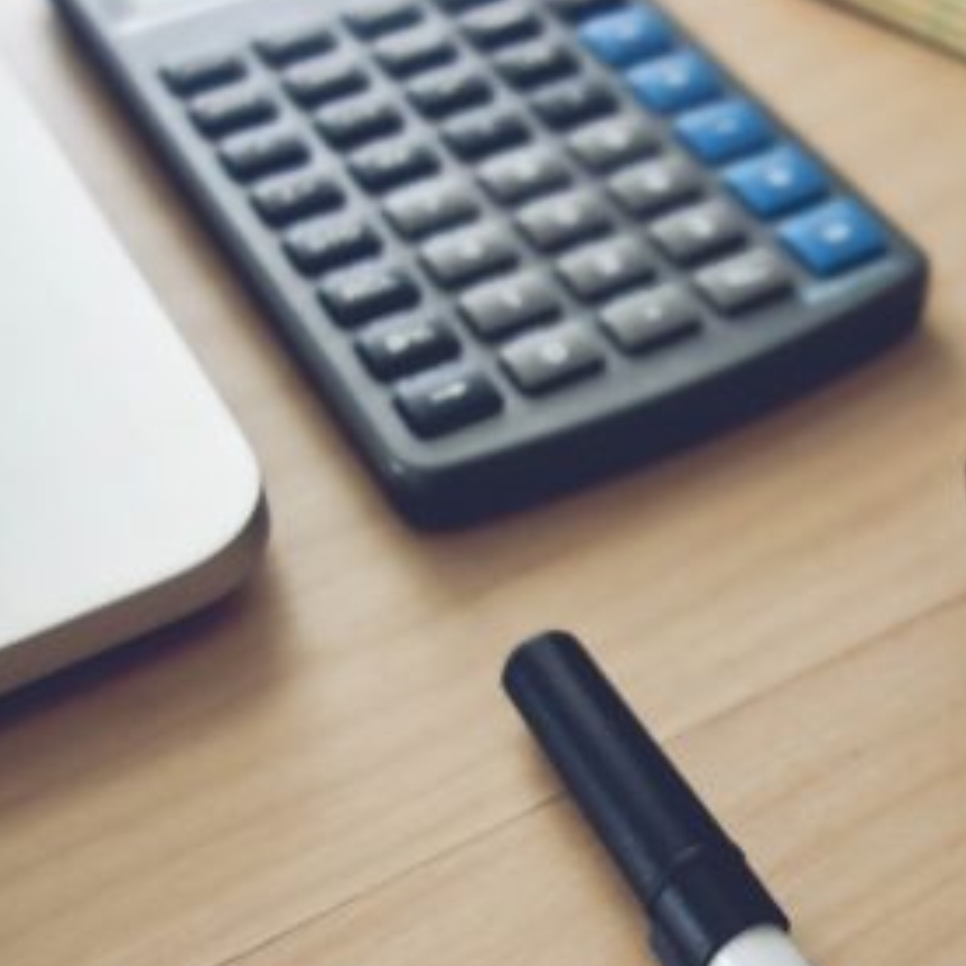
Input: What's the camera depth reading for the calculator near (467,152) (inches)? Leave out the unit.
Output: 12.9
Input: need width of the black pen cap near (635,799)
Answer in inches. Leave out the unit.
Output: 0.4
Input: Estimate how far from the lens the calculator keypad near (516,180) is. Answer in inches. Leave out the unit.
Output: 12.7
